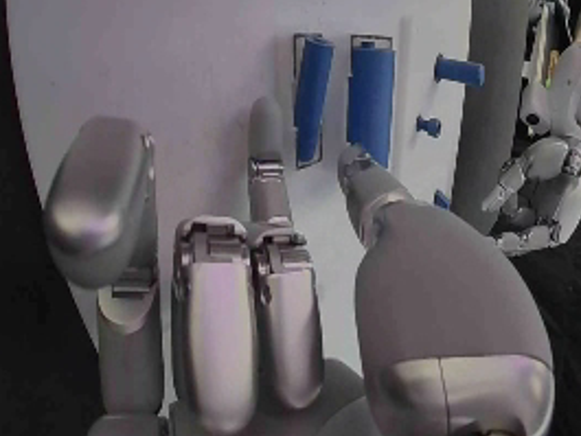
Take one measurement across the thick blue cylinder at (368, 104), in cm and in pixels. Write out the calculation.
Physical size ≈ 2.4 cm
Endpoints: (350, 104), (392, 106)
Size in the image = √((392 - 350)² + (106 - 104)²) = 42 px
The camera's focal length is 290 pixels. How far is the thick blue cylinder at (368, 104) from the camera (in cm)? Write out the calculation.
Depth = focal length × physical size / size in the image = 290 × 2.4 / 42 = 16.6 cm
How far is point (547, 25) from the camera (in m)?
1.154
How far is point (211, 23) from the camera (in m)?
0.115
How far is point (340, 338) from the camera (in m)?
0.253
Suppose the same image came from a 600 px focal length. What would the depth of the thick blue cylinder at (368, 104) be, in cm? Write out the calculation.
Depth = focal length × physical size / size in the image = 600 × 2.4 / 42 = 34.3 cm
